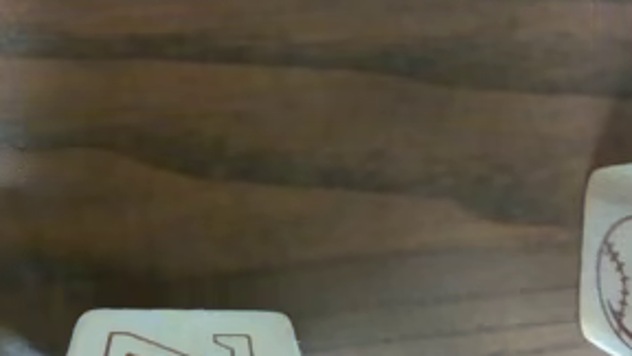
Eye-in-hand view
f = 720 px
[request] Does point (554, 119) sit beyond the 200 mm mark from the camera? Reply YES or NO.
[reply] NO
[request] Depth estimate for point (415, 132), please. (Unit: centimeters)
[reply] 11.6
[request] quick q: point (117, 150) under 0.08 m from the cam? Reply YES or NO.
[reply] NO
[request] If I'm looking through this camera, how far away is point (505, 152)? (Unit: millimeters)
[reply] 120
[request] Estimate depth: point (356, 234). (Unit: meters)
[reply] 0.116
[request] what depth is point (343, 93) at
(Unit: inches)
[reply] 4.4
